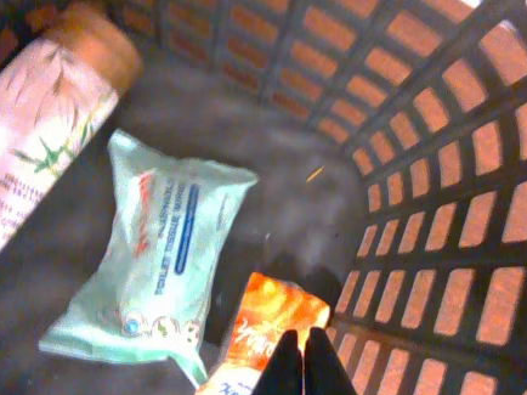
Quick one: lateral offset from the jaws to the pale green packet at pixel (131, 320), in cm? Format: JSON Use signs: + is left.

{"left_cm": 8.5}

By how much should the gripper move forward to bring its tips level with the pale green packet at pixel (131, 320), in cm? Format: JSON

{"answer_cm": 7.7}

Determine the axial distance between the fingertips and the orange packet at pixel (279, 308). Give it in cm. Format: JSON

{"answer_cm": 10.5}

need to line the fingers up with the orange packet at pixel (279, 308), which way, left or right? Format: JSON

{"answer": "left"}

